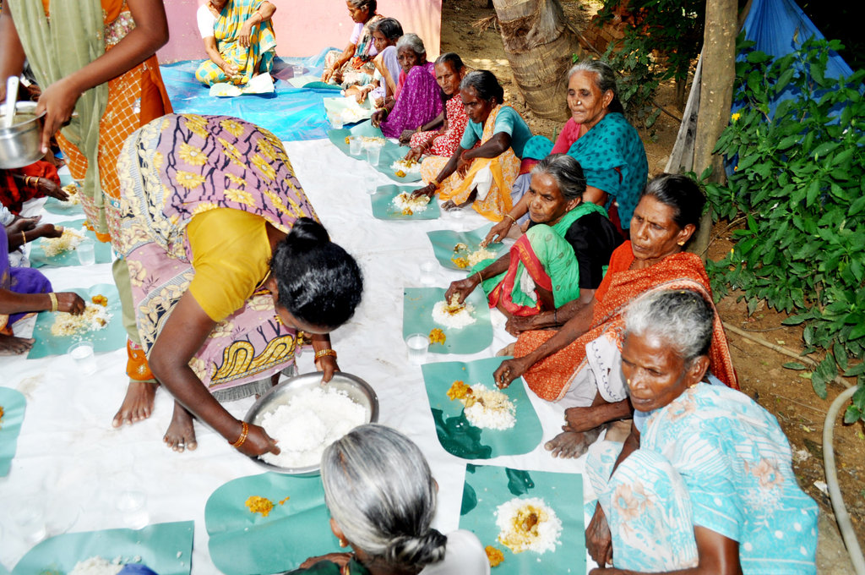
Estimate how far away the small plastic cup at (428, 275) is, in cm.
257.3
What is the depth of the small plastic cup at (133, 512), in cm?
164.0
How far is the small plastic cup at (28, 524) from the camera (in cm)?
160.6
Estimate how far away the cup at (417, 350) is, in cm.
218.2
